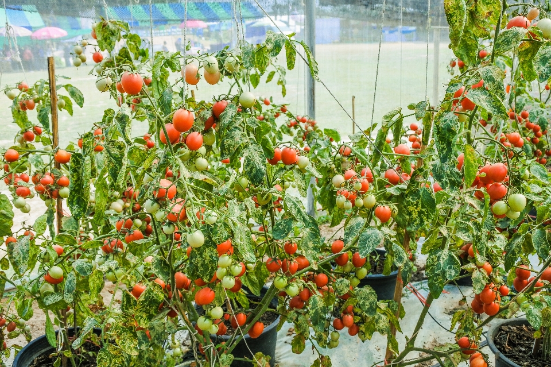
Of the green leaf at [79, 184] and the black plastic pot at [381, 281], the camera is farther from the black plastic pot.
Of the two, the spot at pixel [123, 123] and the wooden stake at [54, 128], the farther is the wooden stake at [54, 128].
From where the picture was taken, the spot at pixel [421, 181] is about one hundred sixty-five centimetres away.
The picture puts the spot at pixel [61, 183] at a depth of two hundred ten centimetres.
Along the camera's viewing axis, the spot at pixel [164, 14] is three hundred thirty-three centimetres out.
